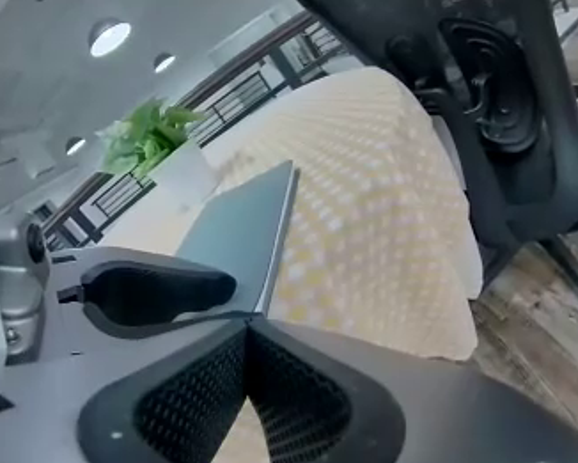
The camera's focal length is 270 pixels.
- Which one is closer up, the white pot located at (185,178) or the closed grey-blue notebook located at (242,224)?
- I'd say the closed grey-blue notebook.
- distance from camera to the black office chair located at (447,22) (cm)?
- About 30.2 centimeters.
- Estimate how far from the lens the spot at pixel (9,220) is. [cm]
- It's about 7.2 centimeters away.
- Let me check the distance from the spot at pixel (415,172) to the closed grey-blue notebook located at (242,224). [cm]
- About 18.5 centimeters.
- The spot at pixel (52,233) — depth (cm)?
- Around 116.3 centimeters.
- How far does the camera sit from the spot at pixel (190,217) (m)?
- About 0.407 meters.
